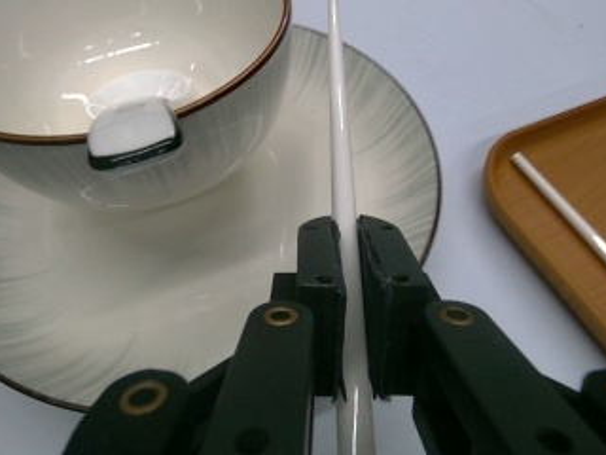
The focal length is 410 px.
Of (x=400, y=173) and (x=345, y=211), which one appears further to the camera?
(x=400, y=173)

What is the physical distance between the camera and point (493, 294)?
0.505ft

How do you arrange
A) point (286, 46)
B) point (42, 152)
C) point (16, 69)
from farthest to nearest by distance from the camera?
point (16, 69)
point (286, 46)
point (42, 152)

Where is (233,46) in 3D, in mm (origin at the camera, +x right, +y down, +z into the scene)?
(-27, -71, 162)

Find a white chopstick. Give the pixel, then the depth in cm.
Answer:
(339, 114), 15.9 cm

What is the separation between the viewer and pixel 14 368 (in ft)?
0.363

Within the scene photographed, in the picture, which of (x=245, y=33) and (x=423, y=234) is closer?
(x=423, y=234)

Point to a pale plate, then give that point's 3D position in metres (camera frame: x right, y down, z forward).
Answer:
(91, 292), at (-0.075, 0.023, 0.146)

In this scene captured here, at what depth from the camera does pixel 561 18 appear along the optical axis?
0.835ft

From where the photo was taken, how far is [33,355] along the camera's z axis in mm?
119

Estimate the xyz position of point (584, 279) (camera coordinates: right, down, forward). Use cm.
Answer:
(10.6, 2.0, 15.4)

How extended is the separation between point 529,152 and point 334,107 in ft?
0.316

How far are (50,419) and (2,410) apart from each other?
0.017 meters

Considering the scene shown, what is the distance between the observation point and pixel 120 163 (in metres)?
0.072

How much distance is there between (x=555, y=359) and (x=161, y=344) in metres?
0.134

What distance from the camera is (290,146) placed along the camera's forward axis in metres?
0.184

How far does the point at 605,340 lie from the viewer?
5.32 inches

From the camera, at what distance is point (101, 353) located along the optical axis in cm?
13.0

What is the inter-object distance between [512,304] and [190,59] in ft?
0.523
